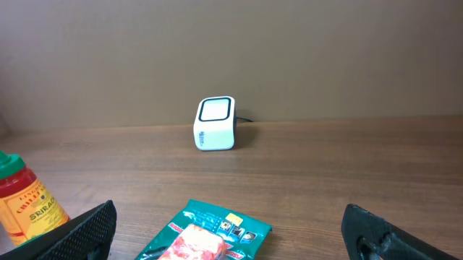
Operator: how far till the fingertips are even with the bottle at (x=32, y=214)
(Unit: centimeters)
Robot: 13.1 centimeters.
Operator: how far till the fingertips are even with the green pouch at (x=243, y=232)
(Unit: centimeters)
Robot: 14.1 centimeters.
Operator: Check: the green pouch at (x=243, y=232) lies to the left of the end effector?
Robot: No.
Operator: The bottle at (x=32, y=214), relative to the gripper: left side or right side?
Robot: Left.
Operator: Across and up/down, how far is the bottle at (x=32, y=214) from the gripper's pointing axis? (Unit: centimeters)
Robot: Left: 22.9 centimeters, then down: 13.1 centimeters.
